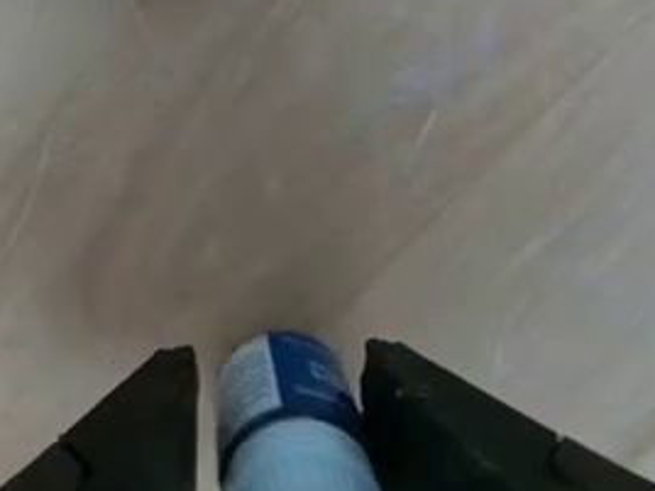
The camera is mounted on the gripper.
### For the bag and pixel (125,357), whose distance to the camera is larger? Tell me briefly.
No bag in view, so I can't say.

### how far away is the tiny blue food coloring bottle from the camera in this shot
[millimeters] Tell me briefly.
Looks like 89 mm.

